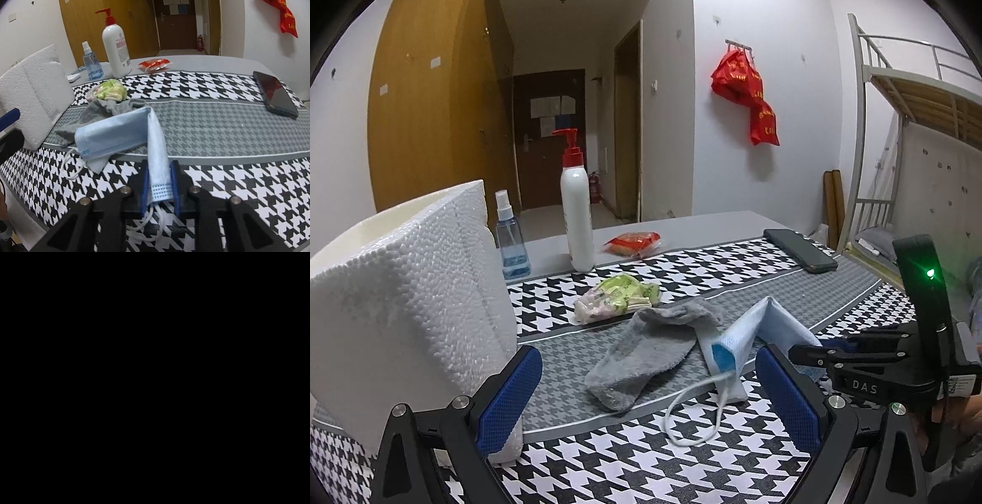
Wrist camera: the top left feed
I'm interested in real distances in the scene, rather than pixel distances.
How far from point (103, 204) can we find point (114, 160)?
9.3 cm

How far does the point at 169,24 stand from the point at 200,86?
12.160 ft

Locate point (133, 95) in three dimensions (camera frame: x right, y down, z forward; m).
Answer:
(-0.043, -0.060, 0.258)

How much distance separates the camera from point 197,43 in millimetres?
2979

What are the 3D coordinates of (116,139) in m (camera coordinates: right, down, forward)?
(-0.041, 0.015, 0.140)

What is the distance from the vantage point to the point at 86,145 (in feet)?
0.424

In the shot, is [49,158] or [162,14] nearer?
[49,158]

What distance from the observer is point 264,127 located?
5.89 inches

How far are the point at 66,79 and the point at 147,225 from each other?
33.5cm

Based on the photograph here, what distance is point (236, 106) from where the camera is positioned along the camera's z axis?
191 mm

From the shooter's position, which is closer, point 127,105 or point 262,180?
point 262,180

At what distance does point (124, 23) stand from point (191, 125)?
5.964 ft

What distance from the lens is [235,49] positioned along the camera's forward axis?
41.50 inches

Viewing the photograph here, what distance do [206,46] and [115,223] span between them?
334.9cm

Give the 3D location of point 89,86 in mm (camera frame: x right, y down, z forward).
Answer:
(-193, -116, 350)

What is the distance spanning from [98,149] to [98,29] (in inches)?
58.56

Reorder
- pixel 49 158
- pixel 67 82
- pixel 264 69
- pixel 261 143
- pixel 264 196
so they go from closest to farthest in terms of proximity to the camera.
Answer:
pixel 264 196
pixel 261 143
pixel 49 158
pixel 67 82
pixel 264 69

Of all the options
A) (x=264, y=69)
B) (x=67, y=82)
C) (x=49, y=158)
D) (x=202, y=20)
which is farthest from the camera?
(x=202, y=20)

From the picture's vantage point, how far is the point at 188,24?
274.0cm

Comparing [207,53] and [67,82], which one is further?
[207,53]

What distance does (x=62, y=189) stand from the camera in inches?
5.13

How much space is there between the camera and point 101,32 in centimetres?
109.0

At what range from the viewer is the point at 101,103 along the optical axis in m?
0.197
